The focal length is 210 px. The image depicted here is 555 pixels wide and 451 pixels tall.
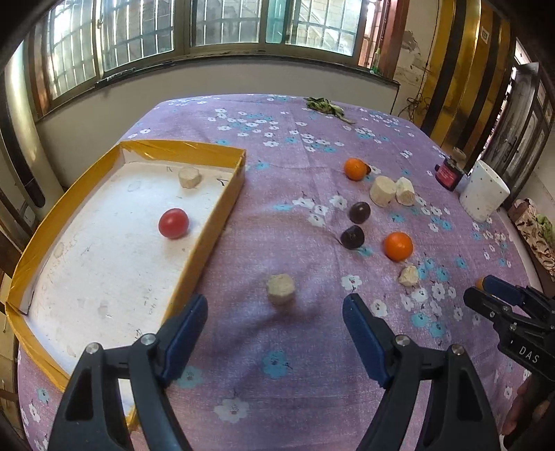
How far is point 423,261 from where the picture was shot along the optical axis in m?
0.22

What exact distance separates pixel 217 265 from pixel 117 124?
1.51 metres

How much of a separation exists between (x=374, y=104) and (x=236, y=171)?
4.623 feet

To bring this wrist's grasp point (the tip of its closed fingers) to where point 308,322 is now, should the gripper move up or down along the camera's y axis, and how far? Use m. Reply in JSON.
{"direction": "down", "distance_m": 0.036}

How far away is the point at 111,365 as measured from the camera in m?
0.05

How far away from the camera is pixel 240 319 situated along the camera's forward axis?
0.17 m

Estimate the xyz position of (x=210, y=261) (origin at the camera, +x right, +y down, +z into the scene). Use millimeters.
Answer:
(-62, 22, 201)

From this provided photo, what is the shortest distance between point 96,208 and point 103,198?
19 millimetres

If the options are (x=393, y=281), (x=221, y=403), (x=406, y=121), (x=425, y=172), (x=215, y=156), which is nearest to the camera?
(x=221, y=403)

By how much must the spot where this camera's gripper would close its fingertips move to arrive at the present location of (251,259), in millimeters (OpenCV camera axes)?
(-22, -15, 76)

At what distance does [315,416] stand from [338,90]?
1.46 meters

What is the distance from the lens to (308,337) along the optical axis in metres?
0.16

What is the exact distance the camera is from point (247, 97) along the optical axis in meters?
0.52

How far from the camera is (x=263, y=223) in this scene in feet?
0.77

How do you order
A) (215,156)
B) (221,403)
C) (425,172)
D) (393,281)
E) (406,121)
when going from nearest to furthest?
(221,403) → (393,281) → (215,156) → (425,172) → (406,121)

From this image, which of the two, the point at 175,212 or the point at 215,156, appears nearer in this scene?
the point at 175,212

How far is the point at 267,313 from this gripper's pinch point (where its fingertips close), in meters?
0.05

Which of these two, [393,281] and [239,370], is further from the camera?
[393,281]

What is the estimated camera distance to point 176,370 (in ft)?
0.21

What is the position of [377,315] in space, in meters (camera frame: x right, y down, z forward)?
(0.097, 0.072, 0.176)

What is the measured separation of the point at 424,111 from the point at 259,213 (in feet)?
5.32

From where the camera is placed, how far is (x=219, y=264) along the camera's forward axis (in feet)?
0.66

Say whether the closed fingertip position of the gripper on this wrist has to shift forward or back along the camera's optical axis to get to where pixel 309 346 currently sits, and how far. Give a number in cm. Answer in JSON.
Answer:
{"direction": "forward", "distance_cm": 2.7}

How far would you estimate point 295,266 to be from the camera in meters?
0.20

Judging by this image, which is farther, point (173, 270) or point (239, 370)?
point (173, 270)

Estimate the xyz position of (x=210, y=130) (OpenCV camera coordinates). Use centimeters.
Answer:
(-12.5, -21.2, 36.7)

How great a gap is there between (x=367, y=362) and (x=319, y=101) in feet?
2.11
